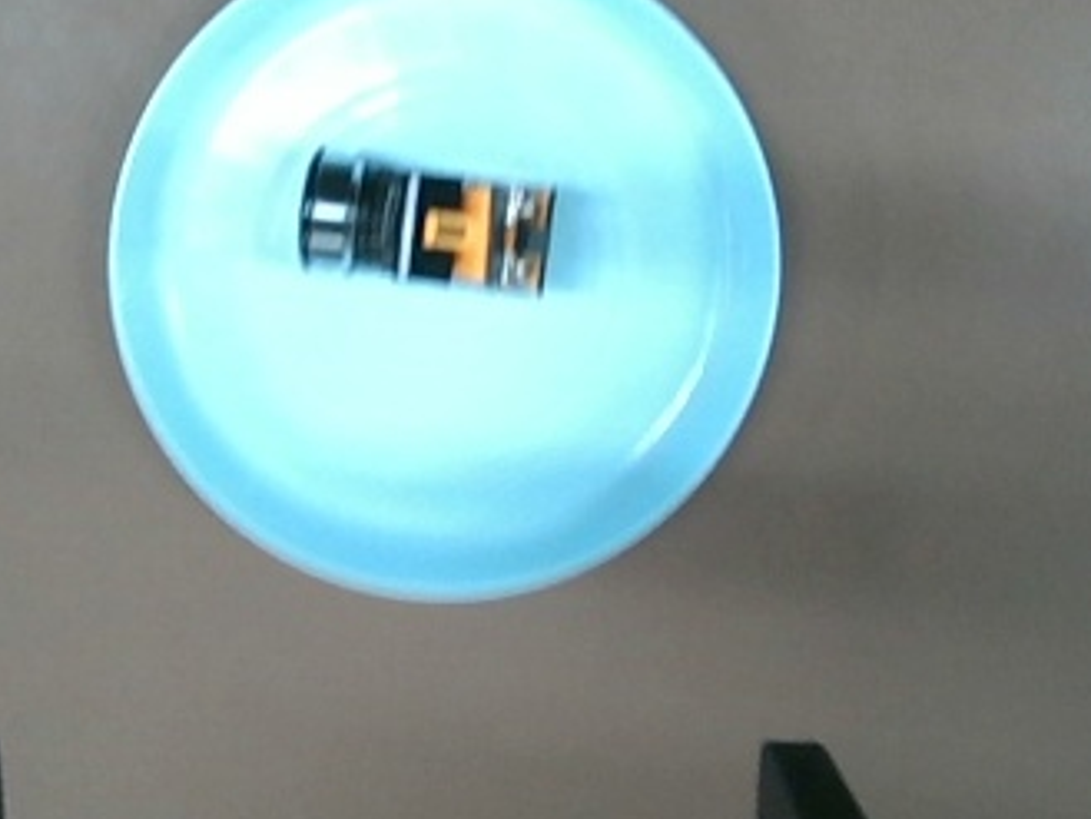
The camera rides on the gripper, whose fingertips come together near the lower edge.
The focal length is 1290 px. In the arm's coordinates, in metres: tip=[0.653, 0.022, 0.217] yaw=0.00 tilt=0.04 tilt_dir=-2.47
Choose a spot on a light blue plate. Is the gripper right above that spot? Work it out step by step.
Light blue plate: at (426, 442)
Spot straight below the gripper: (448, 458)
Gap right in the image ≈ -0.007 m
Gap up in the image ≈ 0.005 m
Image right, in the arm's axes = (cos(yaw), sin(yaw)) = (cos(0.00), sin(0.00)) = (1.000, 0.000)
Image up, in the arm's axes = (-sin(yaw), cos(yaw)) = (0.000, 1.000)
Move = gap right × image right + gap up × image up = -0.007 × (1.000, 0.000) + 0.005 × (0.000, 1.000) = (-0.007, 0.005) m
Target = tip + move = (0.653, 0.022) + (-0.007, 0.005) = (0.646, 0.027) m
Length of the move = √((-0.007)² + 0.005²) = 0.009 m
Lined up (within 0.02 m)? 0.009 < 0.02, so yes
